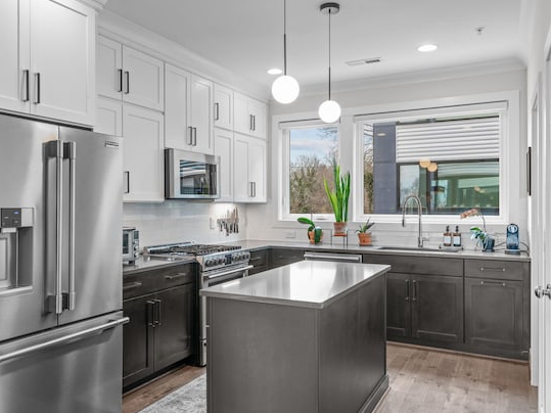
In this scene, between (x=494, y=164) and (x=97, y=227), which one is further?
(x=494, y=164)

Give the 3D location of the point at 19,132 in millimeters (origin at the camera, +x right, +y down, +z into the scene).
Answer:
(-1149, -333, 2086)

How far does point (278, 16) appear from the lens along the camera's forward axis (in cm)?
336

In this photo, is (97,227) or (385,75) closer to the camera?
(97,227)

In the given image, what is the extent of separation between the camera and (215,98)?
460 cm

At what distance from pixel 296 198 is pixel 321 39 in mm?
2266

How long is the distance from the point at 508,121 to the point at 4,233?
4342 millimetres

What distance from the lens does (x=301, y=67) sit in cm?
462

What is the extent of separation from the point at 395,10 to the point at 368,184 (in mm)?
2326

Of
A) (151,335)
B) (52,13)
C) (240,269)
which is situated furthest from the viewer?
(240,269)

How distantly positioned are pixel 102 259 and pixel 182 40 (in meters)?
2.13

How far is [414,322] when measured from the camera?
4.36 meters

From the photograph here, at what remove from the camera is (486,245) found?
4.38 meters

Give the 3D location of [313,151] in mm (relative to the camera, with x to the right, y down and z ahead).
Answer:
(445, -646, 5614)

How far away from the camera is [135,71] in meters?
3.60

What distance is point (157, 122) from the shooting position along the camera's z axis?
3830 mm

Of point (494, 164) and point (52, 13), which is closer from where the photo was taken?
point (52, 13)

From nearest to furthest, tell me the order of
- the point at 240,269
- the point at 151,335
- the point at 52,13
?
the point at 52,13 → the point at 151,335 → the point at 240,269

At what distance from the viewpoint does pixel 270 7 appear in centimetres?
321

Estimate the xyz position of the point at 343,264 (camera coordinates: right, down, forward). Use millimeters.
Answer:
(471, 398, 3295)

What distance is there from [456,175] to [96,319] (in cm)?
384

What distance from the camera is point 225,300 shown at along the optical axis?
237 centimetres

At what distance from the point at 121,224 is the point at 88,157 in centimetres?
43
